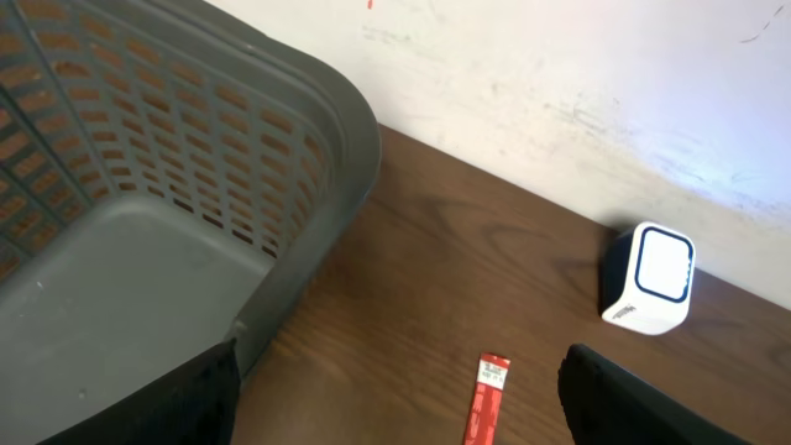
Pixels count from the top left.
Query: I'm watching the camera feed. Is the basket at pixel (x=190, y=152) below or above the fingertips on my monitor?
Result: above
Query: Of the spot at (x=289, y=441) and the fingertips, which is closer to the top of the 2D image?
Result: the fingertips
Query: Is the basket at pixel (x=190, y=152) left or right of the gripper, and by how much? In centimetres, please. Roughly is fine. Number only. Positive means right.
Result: -18
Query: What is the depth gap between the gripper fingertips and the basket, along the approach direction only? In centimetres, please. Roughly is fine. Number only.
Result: 26
